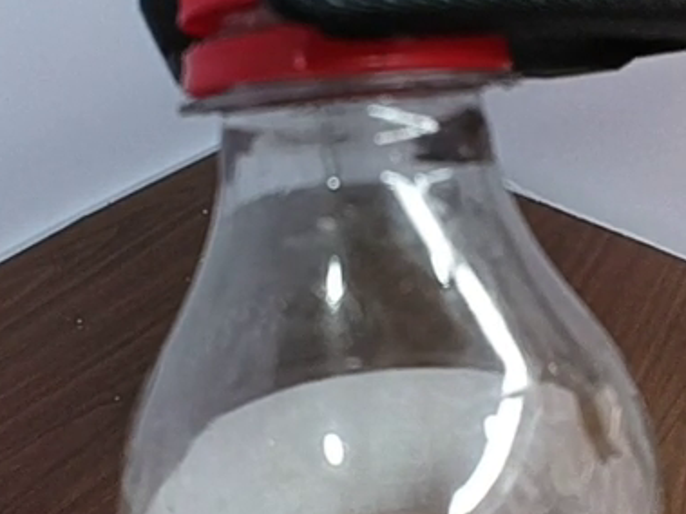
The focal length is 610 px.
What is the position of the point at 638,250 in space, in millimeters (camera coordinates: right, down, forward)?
(325, -4, 618)

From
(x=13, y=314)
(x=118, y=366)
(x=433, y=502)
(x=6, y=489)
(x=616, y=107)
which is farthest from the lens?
(x=616, y=107)

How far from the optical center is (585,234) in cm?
64.2

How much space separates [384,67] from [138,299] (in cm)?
52.5

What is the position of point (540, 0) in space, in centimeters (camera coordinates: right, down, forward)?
(1.3, -1.7, 3.6)

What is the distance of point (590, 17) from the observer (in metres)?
0.04

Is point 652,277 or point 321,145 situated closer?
point 321,145

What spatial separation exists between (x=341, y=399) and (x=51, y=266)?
58.1cm

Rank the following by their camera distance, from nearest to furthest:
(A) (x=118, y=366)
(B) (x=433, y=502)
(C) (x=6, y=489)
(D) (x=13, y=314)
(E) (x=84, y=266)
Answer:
(B) (x=433, y=502) < (C) (x=6, y=489) < (A) (x=118, y=366) < (D) (x=13, y=314) < (E) (x=84, y=266)

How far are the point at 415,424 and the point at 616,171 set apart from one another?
70.1cm

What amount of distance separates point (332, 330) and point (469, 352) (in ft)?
0.04

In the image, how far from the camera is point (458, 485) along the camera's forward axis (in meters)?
0.05

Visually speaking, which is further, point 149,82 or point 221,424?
point 149,82

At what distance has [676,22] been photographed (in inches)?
1.56

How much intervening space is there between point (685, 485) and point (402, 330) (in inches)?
17.07

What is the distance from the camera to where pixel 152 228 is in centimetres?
62.1

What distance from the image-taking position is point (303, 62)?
45 mm

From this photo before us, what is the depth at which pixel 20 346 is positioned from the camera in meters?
0.47

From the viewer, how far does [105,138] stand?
25.42 inches

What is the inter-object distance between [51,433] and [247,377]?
42.1cm

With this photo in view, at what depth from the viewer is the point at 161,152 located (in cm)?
72.2

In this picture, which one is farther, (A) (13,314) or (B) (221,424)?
(A) (13,314)

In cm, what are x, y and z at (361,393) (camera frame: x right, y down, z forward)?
(0.2, 1.3, 5.6)
